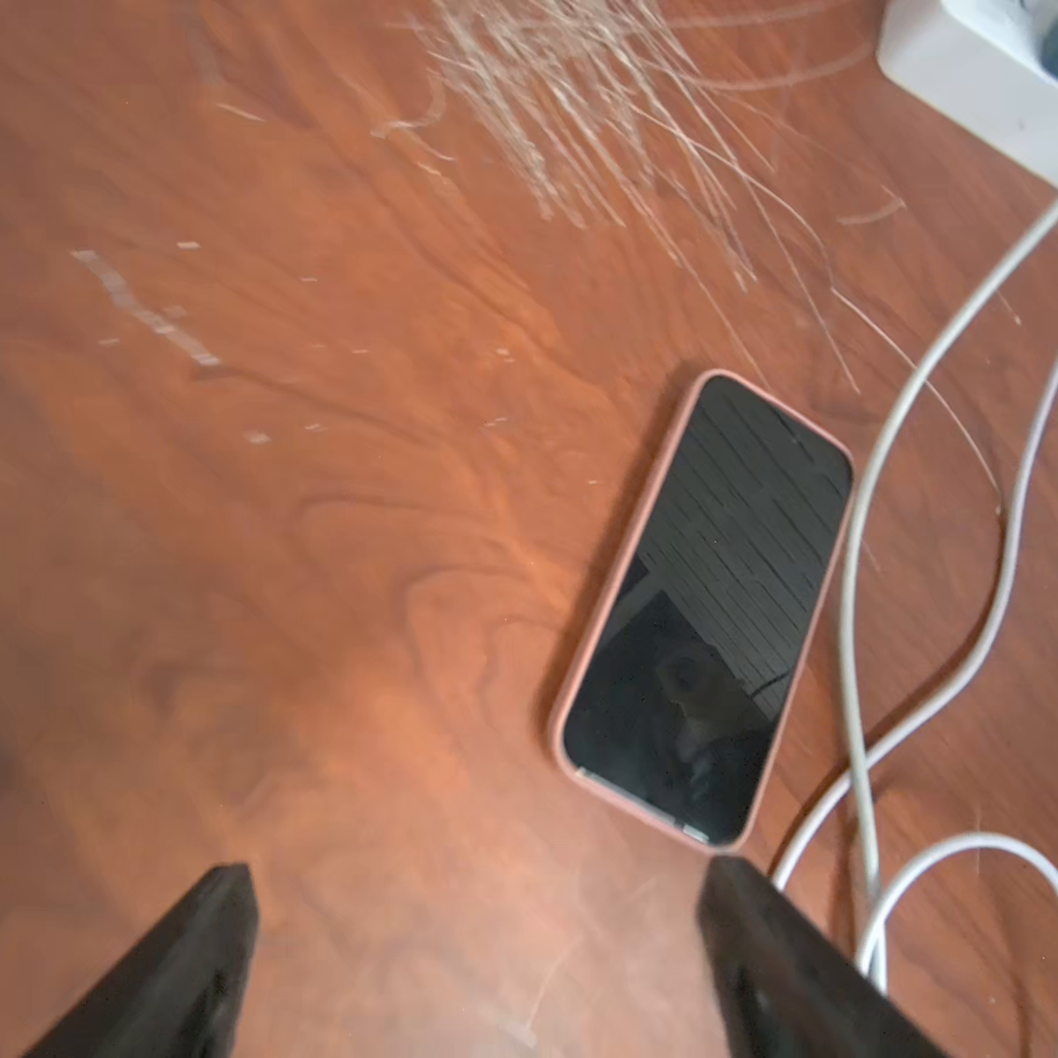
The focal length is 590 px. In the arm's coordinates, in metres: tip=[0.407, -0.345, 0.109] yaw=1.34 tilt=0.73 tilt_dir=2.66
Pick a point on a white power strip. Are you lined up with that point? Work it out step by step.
White power strip: at (958, 49)
Spot straight below the gripper: (420, 788)
Error right in the picture: about 0.239 m
Error up in the picture: about 0.296 m
Picture right, in the arm's axes = (cos(yaw), sin(yaw)) = (cos(1.34), sin(1.34)) = (0.229, 0.973)
Picture up, in the arm's axes = (-sin(yaw), cos(yaw)) = (-0.973, 0.229)
Move = error right * picture right + error up * picture up = 0.239 * (0.229, 0.973) + 0.296 * (-0.973, 0.229) = (-0.233, 0.300) m
Goal = tip + move = (0.407, -0.345) + (-0.233, 0.300) = (0.174, -0.045) m
Length of the move = sqrt((-0.233)^2 + 0.300^2) = 0.380 m
Lined up (within 0.02 m)? 0.380 >= 0.02, so no
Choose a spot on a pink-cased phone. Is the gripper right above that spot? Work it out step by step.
Pink-cased phone: at (629, 806)
Spot straight below the gripper: (420, 788)
Error right in the picture: about 0.069 m
Error up in the picture: about -0.008 m
Picture right, in the arm's axes = (cos(yaw), sin(yaw)) = (cos(1.34), sin(1.34)) = (0.229, 0.973)
Picture up, in the arm's axes = (-sin(yaw), cos(yaw)) = (-0.973, 0.229)
Move = error right * picture right + error up * picture up = 0.069 * (0.229, 0.973) + (-0.008) * (-0.973, 0.229) = (0.024, 0.065) m
Goal = tip + move = (0.407, -0.345) + (0.024, 0.065) = (0.431, -0.280) m
Length of the move = sqrt(0.024^2 + 0.065^2) = 0.069 m
Lined up (within 0.02 m)? 0.069 >= 0.02, so no
